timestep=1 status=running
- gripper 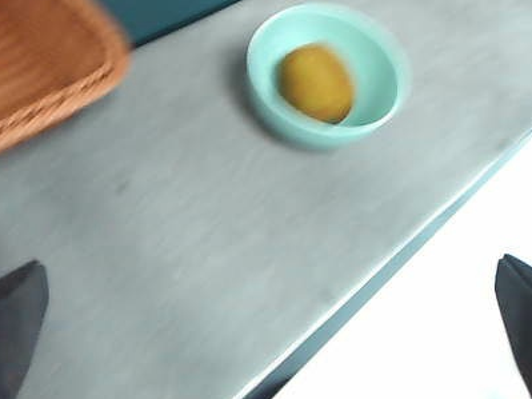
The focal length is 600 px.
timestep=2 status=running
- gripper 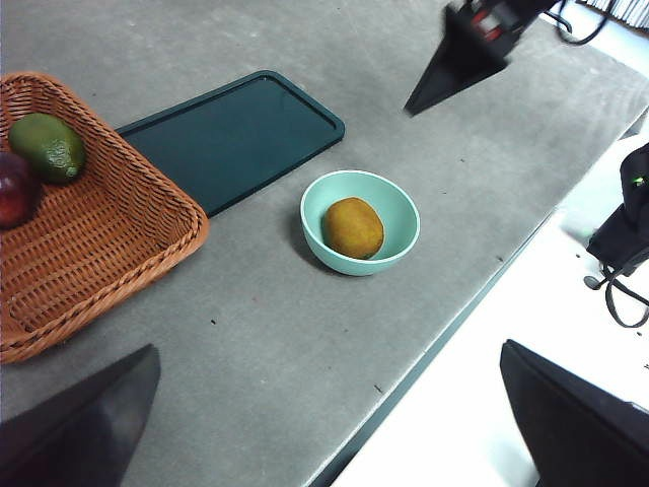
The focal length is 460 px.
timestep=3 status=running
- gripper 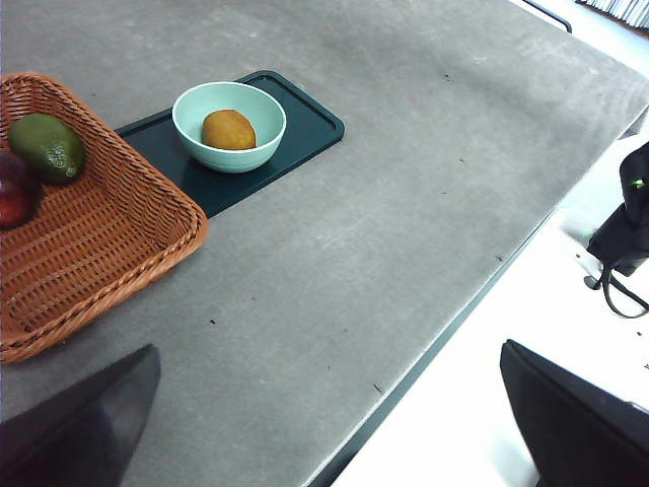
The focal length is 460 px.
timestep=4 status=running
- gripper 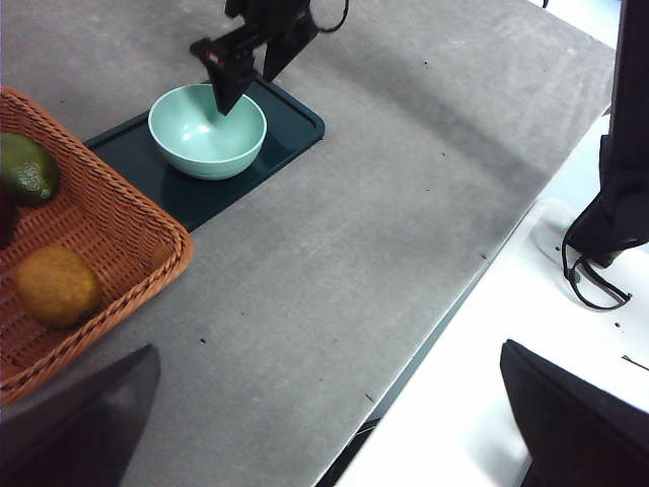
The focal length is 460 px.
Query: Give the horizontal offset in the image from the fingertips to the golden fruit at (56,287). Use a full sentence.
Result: Relative to the jaws, the side-to-side position of the golden fruit at (56,287) is 21.7 centimeters to the left.
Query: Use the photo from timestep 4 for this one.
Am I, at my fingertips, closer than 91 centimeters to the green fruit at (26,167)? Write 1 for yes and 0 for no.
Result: 1
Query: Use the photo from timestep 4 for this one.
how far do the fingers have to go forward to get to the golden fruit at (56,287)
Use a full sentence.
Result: The forward offset of the golden fruit at (56,287) from the gripper's fingertips along the tool axis is 22.2 centimeters.
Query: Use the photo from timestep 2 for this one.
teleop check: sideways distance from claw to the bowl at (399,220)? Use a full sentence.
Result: Compared with the fingertips, the bowl at (399,220) sits off to the side by 7.0 centimeters to the right.
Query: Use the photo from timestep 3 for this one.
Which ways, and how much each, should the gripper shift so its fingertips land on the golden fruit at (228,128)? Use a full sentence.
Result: To touch the golden fruit at (228,128), the robot must shift its gripper 11.4 centimeters to the left, 1.4 centimeters up and 40.8 centimeters forward.
